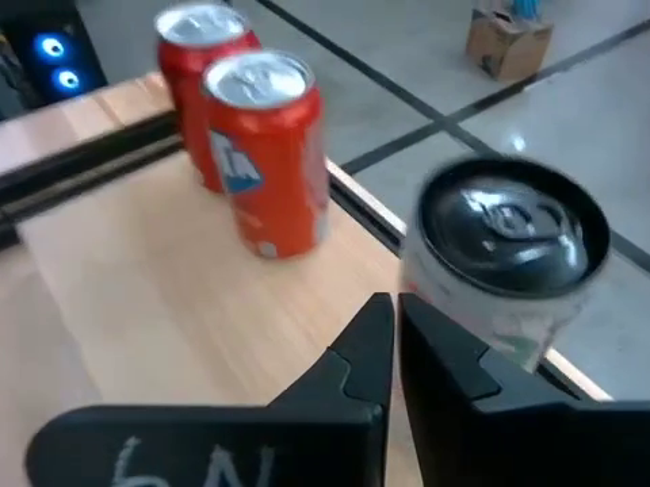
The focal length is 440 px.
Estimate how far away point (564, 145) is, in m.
1.801
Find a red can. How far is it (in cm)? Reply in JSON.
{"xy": [264, 115], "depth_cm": 21.9}
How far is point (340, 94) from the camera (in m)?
2.007
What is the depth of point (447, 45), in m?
2.306
